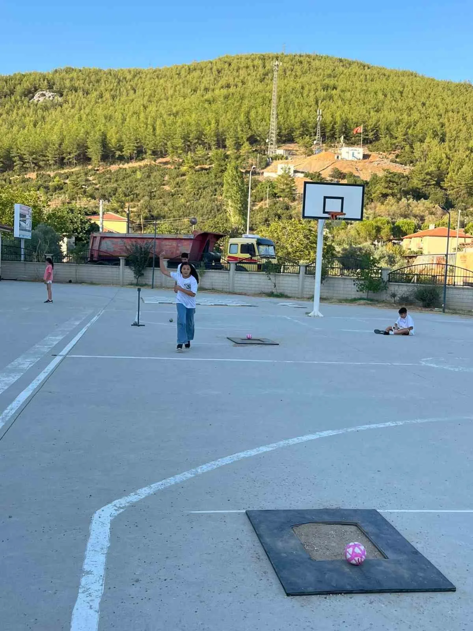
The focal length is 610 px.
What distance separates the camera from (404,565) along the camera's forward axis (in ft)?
10.8

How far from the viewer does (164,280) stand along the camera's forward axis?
128 ft

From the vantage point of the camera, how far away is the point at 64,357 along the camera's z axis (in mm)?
10102

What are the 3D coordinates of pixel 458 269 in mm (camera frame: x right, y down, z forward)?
(15973, -3308, 44031)

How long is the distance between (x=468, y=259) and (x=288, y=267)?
26.7 m

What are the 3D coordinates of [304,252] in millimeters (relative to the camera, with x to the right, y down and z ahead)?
(6039, -5583, 54281)

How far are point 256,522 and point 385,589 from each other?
3.21ft

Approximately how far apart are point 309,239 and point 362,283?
908 inches

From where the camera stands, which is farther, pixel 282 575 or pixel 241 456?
pixel 241 456

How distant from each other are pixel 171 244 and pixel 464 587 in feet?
130

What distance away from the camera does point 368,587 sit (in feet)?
10.1

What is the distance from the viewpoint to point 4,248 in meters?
41.4

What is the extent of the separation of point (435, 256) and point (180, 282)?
62.3m

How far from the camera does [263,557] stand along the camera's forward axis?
337cm

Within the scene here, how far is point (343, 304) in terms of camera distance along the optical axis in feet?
102

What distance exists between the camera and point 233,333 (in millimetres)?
14961

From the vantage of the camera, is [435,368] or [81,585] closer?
[81,585]

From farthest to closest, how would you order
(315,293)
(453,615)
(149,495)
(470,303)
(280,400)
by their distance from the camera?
1. (470,303)
2. (315,293)
3. (280,400)
4. (149,495)
5. (453,615)

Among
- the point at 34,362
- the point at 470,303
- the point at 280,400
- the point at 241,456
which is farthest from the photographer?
the point at 470,303

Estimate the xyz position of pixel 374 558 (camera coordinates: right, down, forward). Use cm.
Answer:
(77, 136, 343)

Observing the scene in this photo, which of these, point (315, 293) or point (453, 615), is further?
point (315, 293)

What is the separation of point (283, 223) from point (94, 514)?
185 feet

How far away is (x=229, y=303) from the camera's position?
90.9 feet
